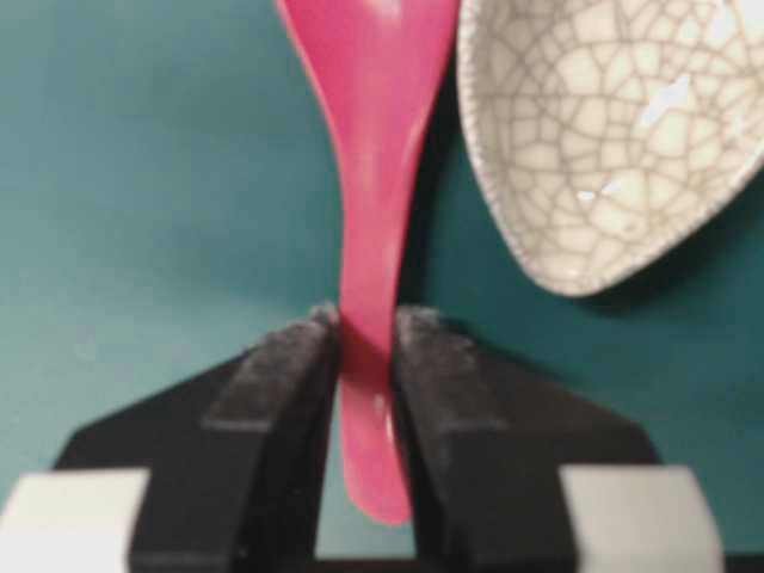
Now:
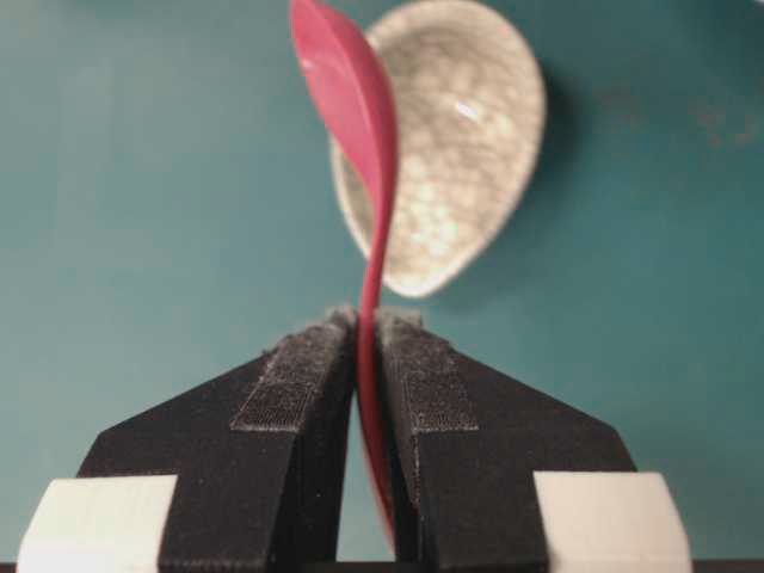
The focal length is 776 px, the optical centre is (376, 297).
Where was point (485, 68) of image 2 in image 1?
out of view
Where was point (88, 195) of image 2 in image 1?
[22, 65]
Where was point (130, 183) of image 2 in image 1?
[93, 52]
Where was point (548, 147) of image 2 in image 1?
out of view
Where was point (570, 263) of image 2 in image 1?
out of view
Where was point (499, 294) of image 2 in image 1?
[677, 292]
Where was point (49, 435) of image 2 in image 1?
out of view
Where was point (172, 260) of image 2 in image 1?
[157, 188]
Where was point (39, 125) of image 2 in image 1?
out of view
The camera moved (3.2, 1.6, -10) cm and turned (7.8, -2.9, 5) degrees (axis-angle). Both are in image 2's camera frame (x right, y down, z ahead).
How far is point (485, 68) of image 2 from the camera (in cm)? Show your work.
In image 1: out of view, so can't triangulate
Depth by eye ≈ 23.3 cm
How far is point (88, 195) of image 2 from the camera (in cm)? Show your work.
In image 1: (22, 65)
Lens distortion: small
Corrected for the turn = (22, 65) rotated by (-7.8, 2.9, -5) degrees = (64, 208)
Disparity in x = 64 - 88 = -24 px
Pixels from centre = 64 - 376 = -312 px
Depth = (focal length × move right - pixels from centre × move ahead) / disparity = (776 × 3.2 - (-312) × (-10)) / (-24) = (2483.2 - 3120) / (-24) = -636.8 / (-24) = 26.5 cm
